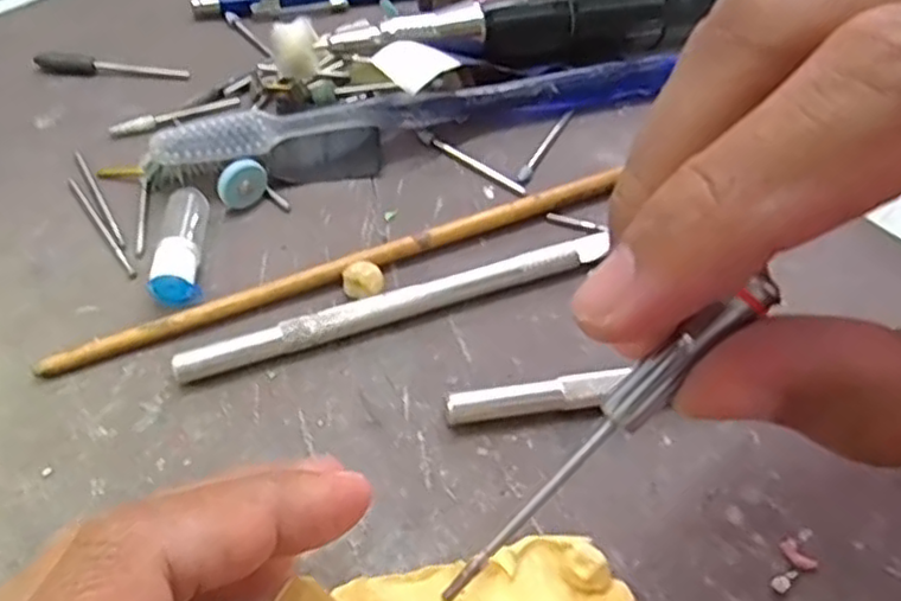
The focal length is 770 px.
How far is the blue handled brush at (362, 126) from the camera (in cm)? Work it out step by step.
Opposite edges: (142, 166), (655, 96)
True span across the view ≈ 16.9 cm
Span in the image = √((655 - 142)² + (166 - 96)²) = 518 px
Depth = focal length · true span / span in the image = 770 · 16.9 / 518 = 25.1 cm
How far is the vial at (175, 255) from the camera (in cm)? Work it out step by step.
Opposite edges: (185, 186), (173, 308)
True span across the view ≈ 3.5 cm
Span in the image = √((185 - 173)² + (308 - 186)²) = 123 px
Depth = focal length · true span / span in the image = 770 · 3.5 / 123 = 21.9 cm
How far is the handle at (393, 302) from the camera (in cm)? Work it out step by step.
Opposite edges: (172, 371), (608, 243)
True span across the view ≈ 12.3 cm
Span in the image = √((608 - 172)² + (371 - 243)²) = 454 px
Depth = focal length · true span / span in the image = 770 · 12.3 / 454 = 20.9 cm
